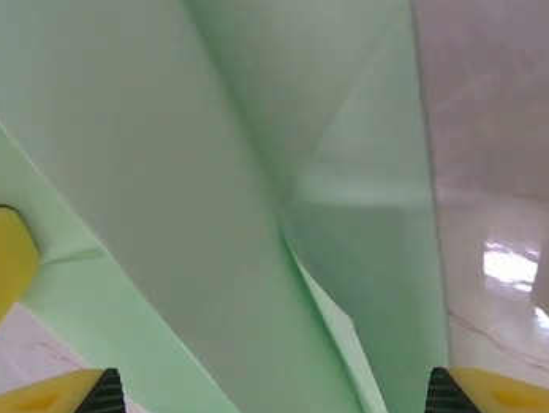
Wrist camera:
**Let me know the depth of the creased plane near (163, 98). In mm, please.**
121 millimetres

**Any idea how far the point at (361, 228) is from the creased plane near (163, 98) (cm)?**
4.6 centimetres

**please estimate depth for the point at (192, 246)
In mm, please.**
121 millimetres

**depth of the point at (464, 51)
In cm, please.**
9.6 centimetres

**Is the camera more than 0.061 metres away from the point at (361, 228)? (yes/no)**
yes

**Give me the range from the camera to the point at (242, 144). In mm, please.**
131 millimetres

